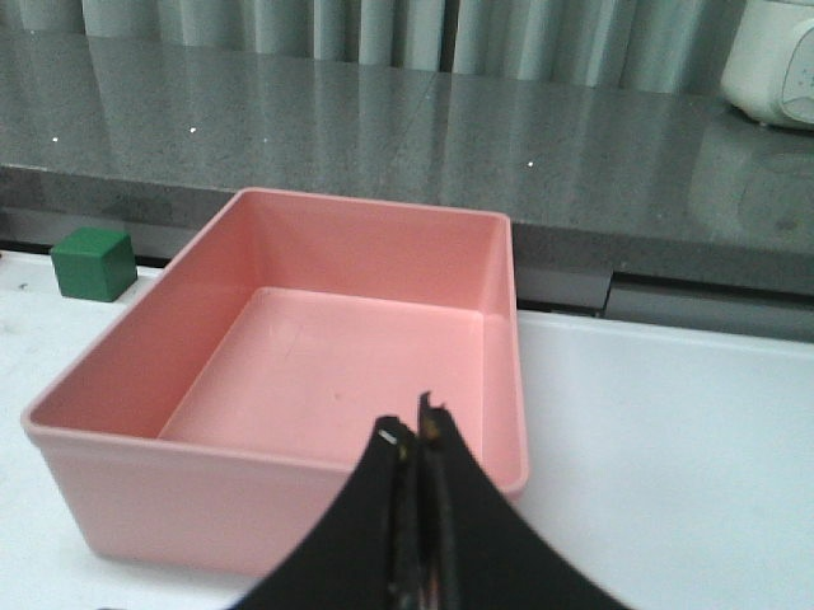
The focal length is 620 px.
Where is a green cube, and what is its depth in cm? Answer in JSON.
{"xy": [94, 261], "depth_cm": 55.0}
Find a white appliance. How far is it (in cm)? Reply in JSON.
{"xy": [767, 79], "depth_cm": 86.8}
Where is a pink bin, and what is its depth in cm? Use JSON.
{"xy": [201, 435], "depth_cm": 43.0}
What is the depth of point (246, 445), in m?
0.42
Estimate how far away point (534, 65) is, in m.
1.10
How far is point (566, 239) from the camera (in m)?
0.57
